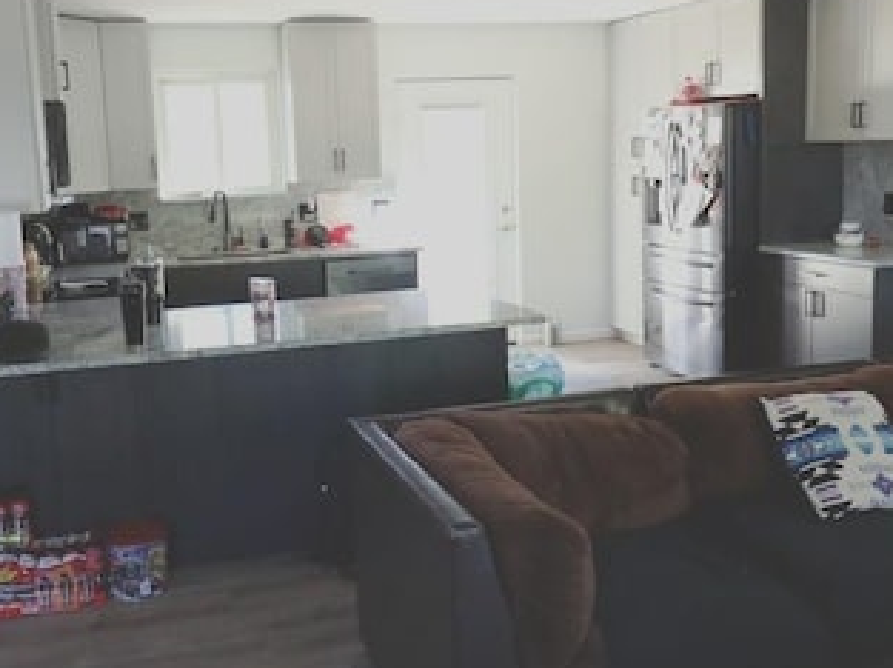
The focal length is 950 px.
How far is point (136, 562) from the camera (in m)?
3.385
